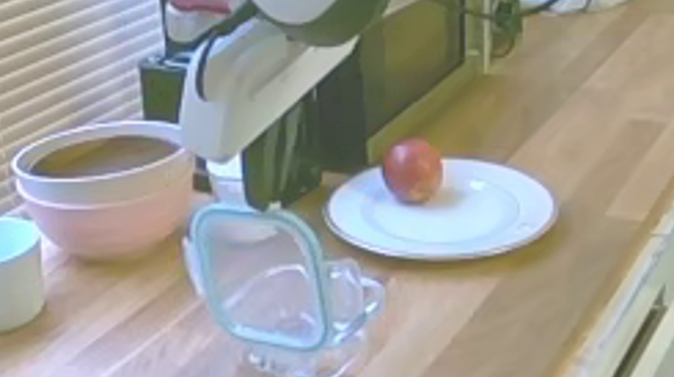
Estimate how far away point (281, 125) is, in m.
0.78
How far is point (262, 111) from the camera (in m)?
0.72
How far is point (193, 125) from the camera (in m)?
0.70
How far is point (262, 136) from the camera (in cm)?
78.0
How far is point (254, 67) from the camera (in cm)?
68.5
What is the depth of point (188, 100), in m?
0.69
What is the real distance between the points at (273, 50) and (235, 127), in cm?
5.6
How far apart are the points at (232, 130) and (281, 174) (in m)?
0.13
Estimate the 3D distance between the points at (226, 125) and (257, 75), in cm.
4.1
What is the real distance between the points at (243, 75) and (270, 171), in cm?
13.8
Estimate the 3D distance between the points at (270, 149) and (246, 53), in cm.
12.2
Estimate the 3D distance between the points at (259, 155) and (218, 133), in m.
0.11
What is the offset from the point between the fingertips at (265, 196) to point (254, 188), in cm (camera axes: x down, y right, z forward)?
-0.6, -0.8, -1.2
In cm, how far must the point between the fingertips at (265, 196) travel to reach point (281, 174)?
2.7
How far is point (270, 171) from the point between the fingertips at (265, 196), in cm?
4.1
